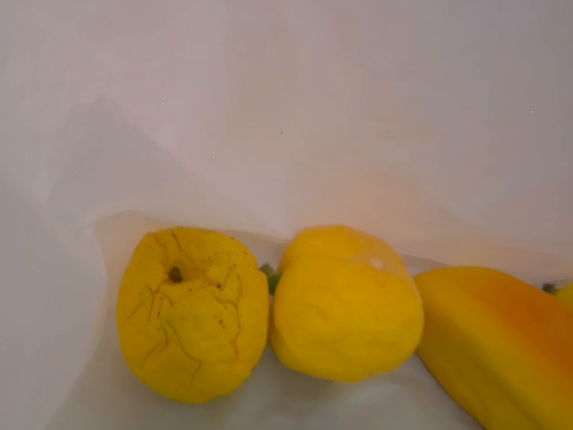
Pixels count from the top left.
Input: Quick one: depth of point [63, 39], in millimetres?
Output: 247 mm
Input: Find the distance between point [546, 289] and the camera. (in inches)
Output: 9.3 in
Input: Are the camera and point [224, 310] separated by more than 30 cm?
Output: no
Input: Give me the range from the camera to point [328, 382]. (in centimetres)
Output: 21.2 cm
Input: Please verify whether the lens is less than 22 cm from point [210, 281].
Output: yes
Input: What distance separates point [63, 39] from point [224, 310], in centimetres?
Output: 19.8 cm
